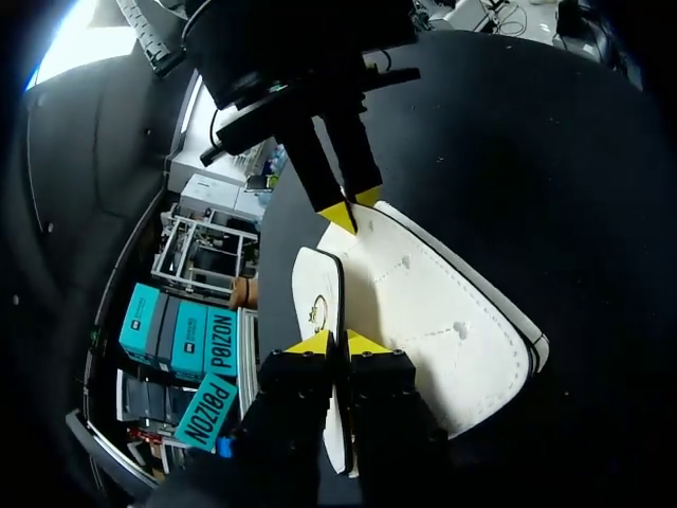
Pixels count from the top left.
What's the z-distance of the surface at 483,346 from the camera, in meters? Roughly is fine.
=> 0.06 m
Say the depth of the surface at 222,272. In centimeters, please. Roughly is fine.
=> 314 cm
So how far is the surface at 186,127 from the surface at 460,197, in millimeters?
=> 6122 mm
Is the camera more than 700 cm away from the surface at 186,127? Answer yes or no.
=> no
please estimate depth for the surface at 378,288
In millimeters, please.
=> 126 mm
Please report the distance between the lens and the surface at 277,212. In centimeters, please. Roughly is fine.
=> 59 cm
